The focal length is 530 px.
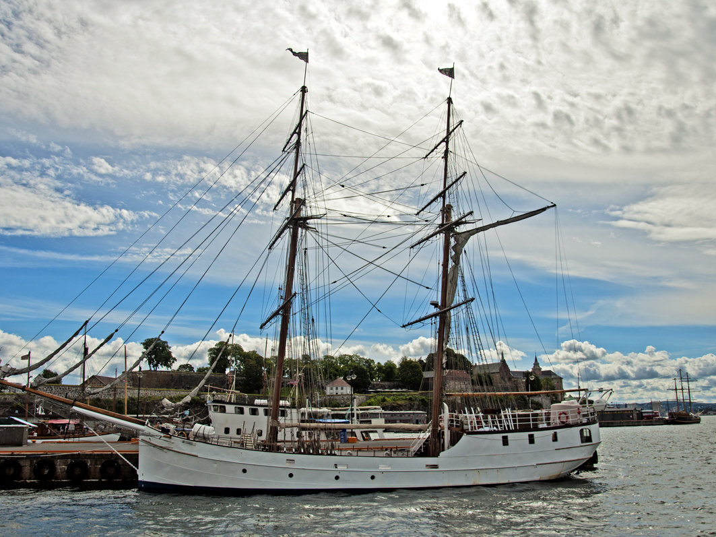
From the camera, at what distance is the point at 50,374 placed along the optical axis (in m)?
28.8

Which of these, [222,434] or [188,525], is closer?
[188,525]

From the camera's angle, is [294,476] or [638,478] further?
[638,478]

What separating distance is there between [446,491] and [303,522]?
29.7 ft

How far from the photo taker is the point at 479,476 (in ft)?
89.2

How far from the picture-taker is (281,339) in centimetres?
2898

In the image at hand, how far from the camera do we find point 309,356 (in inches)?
1234

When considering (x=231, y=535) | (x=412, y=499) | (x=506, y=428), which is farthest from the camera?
(x=506, y=428)

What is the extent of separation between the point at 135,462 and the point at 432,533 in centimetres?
1904

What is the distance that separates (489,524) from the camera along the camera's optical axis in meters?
19.9

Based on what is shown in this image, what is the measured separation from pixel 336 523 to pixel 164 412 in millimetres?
18025

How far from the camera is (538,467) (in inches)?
1127

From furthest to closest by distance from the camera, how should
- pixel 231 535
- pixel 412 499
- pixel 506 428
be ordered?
1. pixel 506 428
2. pixel 412 499
3. pixel 231 535

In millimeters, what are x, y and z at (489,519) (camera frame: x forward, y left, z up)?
(20612, -5064, -9700)

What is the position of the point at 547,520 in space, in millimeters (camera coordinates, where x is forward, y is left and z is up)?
(20607, -7319, -9719)

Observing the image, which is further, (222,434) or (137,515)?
(222,434)

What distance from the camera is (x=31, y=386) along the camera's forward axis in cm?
2423

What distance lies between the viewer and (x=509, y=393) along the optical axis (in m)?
29.1

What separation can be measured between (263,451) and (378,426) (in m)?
17.5

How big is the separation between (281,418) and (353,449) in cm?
868

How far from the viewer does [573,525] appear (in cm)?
1986

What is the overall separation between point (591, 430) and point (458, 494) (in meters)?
10.1

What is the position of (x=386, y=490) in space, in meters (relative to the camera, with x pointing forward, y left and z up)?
(25.92, -1.37, -10.77)
